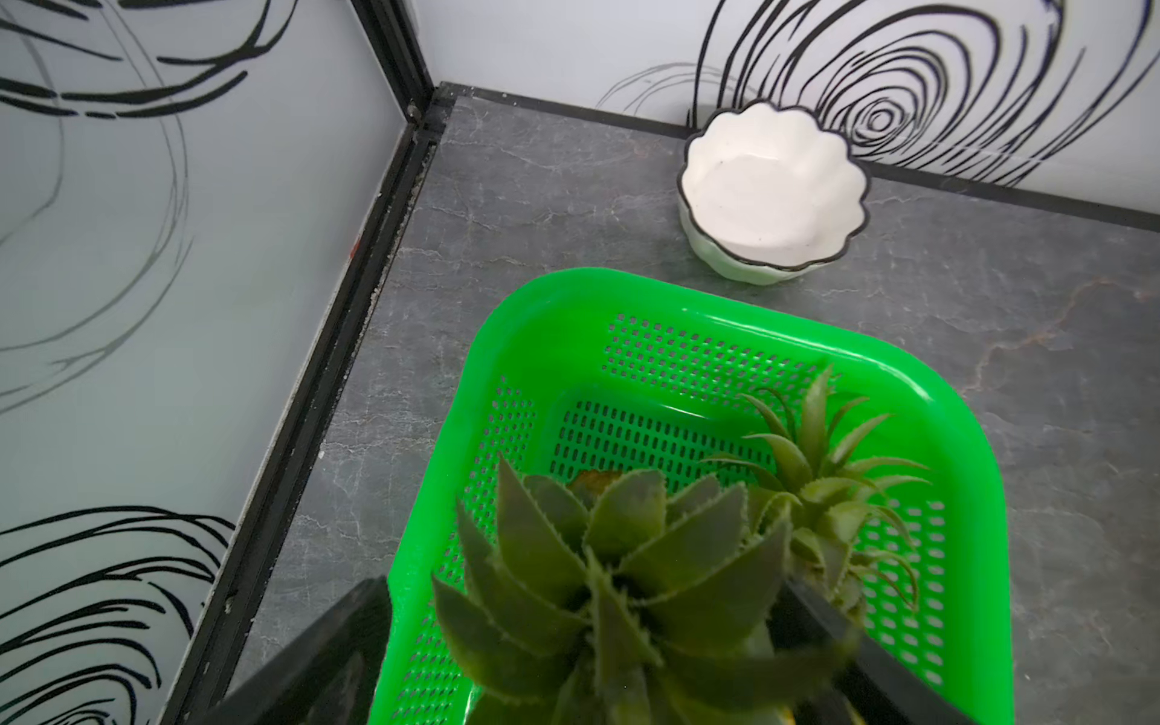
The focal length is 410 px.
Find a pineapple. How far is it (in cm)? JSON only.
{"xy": [819, 484], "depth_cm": 19.3}
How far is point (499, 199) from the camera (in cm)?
35.3
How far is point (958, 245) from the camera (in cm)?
33.6
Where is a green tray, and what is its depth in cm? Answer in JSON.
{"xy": [609, 366], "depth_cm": 27.1}
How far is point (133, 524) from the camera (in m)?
0.25
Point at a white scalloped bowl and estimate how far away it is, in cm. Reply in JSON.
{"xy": [771, 185], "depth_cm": 34.0}
